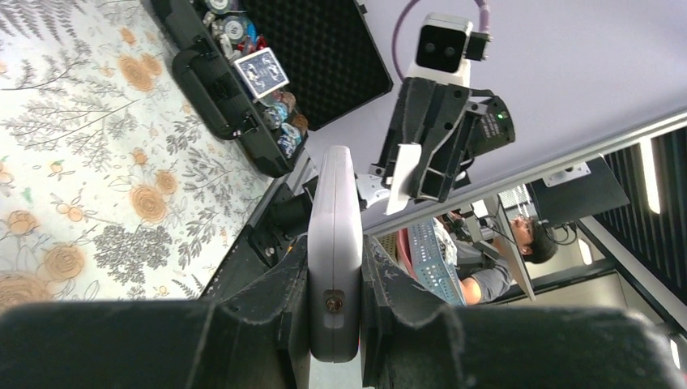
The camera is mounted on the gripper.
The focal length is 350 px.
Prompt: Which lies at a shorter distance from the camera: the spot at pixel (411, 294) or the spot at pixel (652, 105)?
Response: the spot at pixel (411, 294)

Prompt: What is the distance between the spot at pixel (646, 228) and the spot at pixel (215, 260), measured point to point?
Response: 487.7 centimetres

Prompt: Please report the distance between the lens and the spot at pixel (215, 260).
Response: 42.0 centimetres

